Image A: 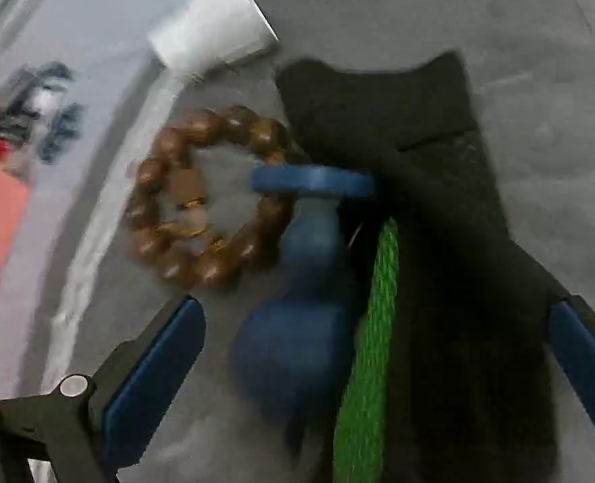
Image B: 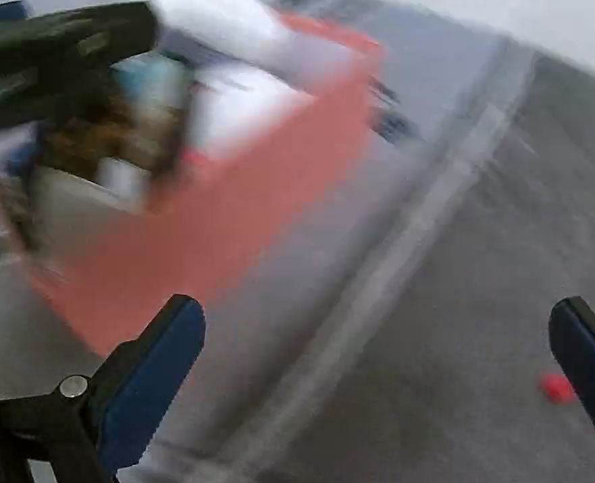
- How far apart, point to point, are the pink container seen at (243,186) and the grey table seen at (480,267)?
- 0.180 m
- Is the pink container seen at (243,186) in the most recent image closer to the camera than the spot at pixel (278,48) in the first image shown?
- no
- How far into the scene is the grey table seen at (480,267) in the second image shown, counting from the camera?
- 0.290 m
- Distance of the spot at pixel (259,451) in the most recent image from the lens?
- 0.221 m
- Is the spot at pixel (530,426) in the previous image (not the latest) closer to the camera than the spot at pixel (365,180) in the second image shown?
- yes
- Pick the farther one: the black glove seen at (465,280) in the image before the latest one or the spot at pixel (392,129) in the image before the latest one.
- the spot at pixel (392,129) in the image before the latest one
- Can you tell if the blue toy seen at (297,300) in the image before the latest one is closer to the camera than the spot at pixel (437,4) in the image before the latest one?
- yes
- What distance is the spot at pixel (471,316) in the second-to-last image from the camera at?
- 0.122 m
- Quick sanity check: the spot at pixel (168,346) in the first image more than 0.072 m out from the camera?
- yes
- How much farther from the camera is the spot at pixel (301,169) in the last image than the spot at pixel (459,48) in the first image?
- 0.144 m
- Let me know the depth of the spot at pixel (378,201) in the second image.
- 0.335 m
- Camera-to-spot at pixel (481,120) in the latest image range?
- 0.398 m
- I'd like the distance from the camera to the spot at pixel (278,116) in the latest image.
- 0.259 m
